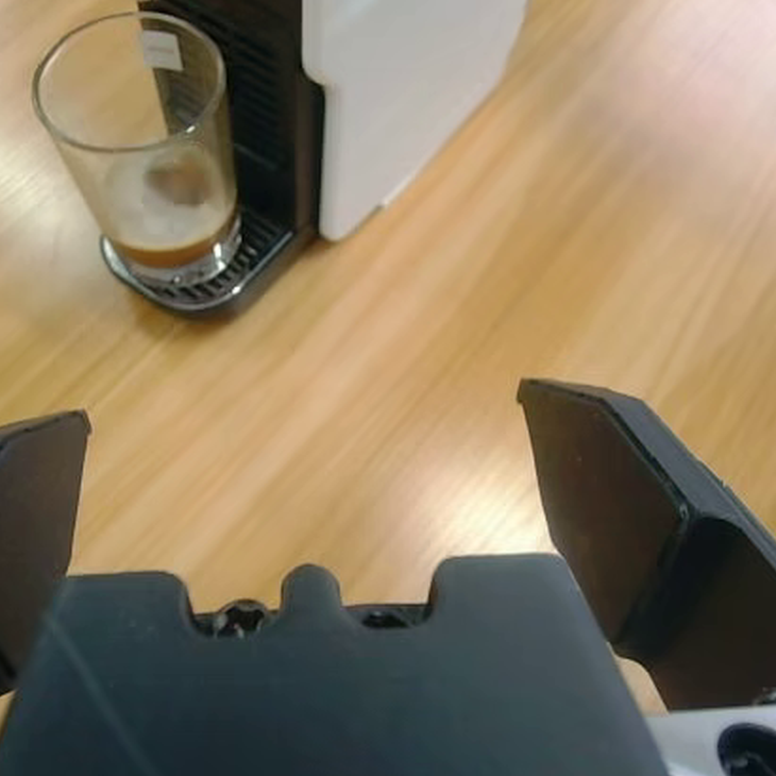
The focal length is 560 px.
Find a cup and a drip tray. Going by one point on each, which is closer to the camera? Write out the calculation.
Cup: at (133, 85), depth ≈ 23.8 cm
Drip tray: at (267, 244), depth ≈ 27.9 cm
Compare the depths: 23.8 < 27.9
Closer to the camera: cup
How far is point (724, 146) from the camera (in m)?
0.339
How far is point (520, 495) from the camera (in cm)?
26.3
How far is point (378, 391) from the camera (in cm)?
28.0
